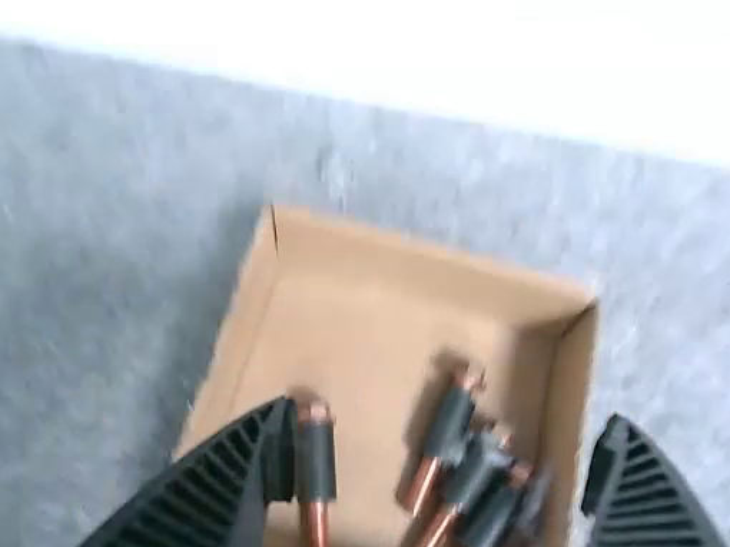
In this photo, of the spot at pixel (651, 235) and the spot at pixel (229, 314), the more distant one is the spot at pixel (651, 235).
From where the picture was taken, the spot at pixel (518, 388) is about 323 millimetres away.
From the look of it, the spot at pixel (619, 327) is 345 millimetres from the camera.
The depth of the spot at pixel (495, 430) is 303 millimetres.
The spot at pixel (699, 546) appears at a camera distance of 88 millimetres.
From where the picture was taken, the spot at pixel (203, 460) is about 104 millimetres away.
